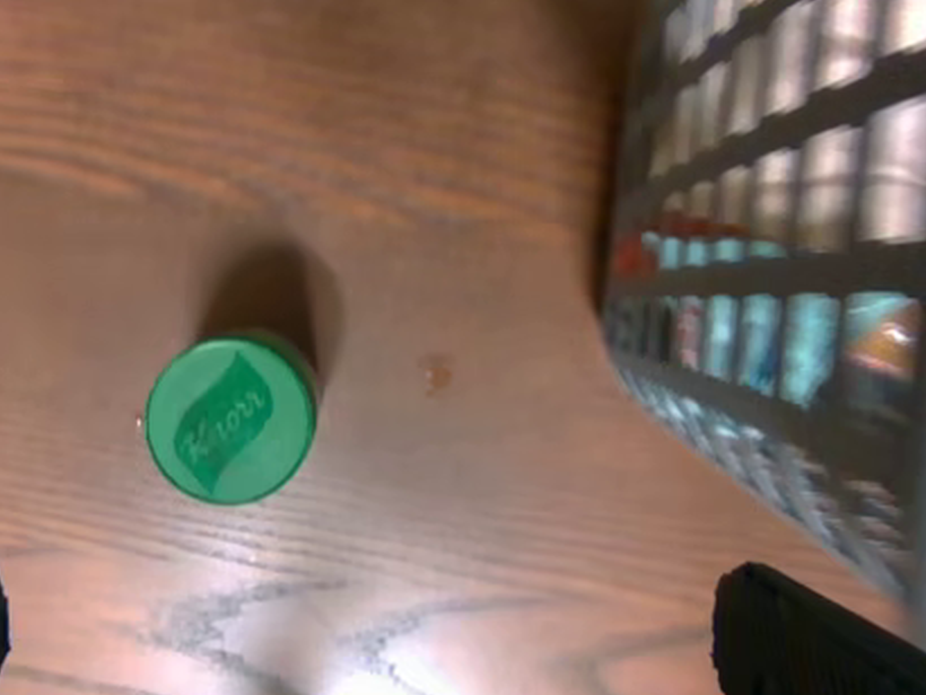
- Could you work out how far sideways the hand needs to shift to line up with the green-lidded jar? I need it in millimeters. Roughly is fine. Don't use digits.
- Left by forty-seven millimetres
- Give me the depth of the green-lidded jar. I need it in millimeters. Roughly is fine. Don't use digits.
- Two hundred eighty-four millimetres
